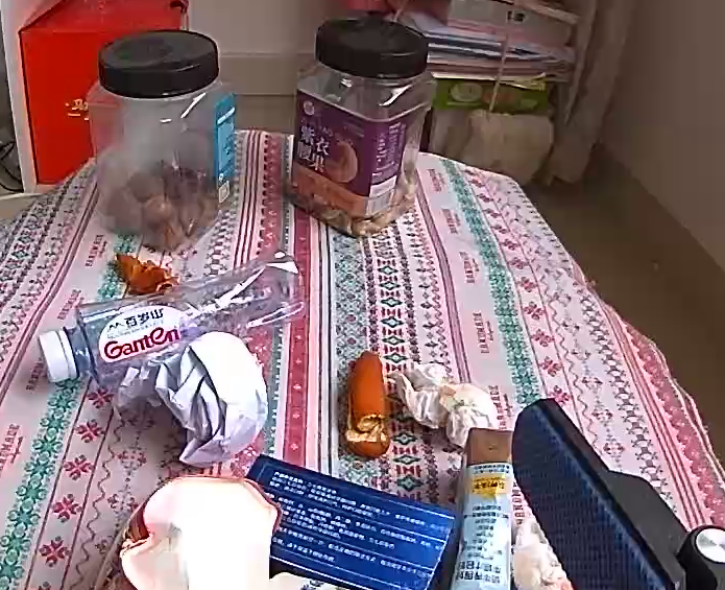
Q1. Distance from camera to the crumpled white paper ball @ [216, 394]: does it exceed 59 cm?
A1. No

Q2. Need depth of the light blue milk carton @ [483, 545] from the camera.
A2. Approximately 29.4 cm.

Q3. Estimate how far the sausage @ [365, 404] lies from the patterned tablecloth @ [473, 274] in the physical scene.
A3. I get 18.1 cm.

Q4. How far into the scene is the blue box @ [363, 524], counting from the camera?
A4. 31.1 cm, roughly.

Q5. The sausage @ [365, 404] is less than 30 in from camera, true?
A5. Yes

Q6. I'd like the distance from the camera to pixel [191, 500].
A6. 25.6 cm or so.

